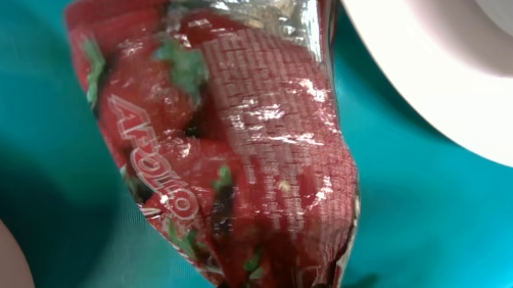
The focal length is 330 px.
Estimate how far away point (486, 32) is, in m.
0.09
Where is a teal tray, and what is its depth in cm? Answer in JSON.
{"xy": [477, 246], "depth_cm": 13.3}
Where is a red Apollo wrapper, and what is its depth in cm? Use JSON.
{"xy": [203, 68], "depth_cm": 6.7}
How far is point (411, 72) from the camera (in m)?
0.09
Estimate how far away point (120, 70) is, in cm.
6.7
